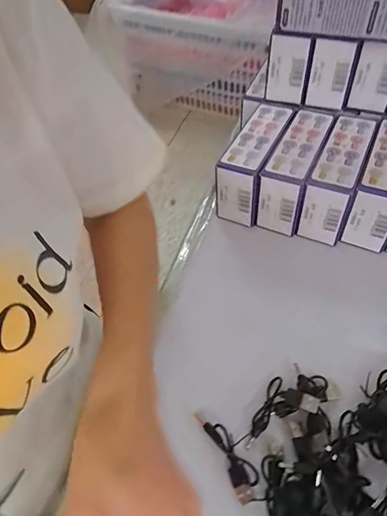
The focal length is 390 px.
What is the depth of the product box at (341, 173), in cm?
44.3
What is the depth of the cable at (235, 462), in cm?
30.5
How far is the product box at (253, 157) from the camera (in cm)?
46.5
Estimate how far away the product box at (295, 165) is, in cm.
45.5
